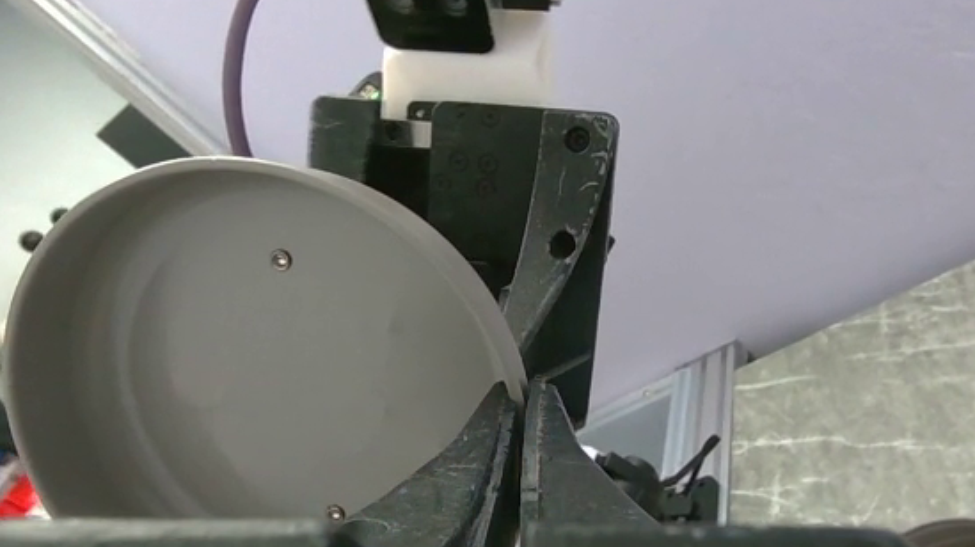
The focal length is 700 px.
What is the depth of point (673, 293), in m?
0.817
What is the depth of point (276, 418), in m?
0.160
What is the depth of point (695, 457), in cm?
73.1
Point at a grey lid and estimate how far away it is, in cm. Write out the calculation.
Position in the image: (245, 336)
Opposite edges: (9, 337), (510, 337)
Size in the image = 510 − 9 = 501 px
Real size ≈ 10.1 cm
Distance = focal length × real size / size in the image = 700 × 10.1 / 501 = 14.1 cm
